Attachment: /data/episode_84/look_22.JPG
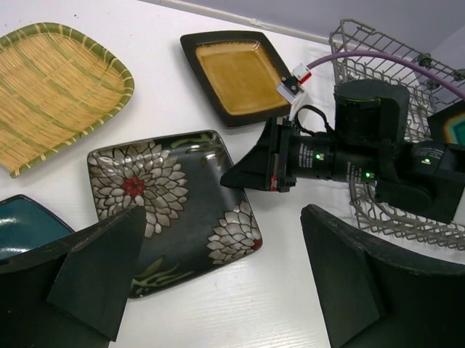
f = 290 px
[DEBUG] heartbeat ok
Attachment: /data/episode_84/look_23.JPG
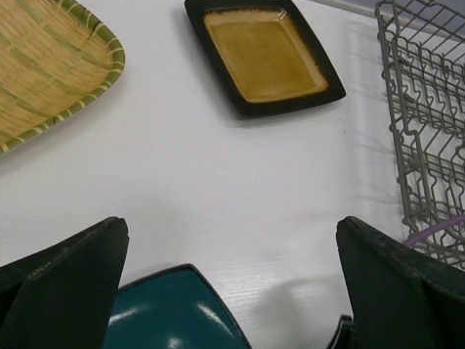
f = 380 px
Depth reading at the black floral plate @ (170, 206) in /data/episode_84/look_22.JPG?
0.382 m.
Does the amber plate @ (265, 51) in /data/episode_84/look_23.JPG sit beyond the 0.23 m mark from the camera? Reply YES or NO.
YES.
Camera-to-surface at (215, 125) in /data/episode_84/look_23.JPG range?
0.466 m.
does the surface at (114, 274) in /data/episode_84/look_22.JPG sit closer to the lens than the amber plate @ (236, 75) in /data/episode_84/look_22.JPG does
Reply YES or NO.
YES.
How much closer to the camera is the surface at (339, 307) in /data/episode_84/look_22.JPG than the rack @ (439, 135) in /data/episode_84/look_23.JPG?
0.524 m.
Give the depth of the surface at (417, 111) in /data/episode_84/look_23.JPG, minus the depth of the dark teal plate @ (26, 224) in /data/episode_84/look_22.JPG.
0.324 m.
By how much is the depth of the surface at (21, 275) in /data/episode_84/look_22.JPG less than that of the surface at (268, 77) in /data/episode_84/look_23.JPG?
0.461 m.
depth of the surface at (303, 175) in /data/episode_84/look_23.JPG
0.484 m.
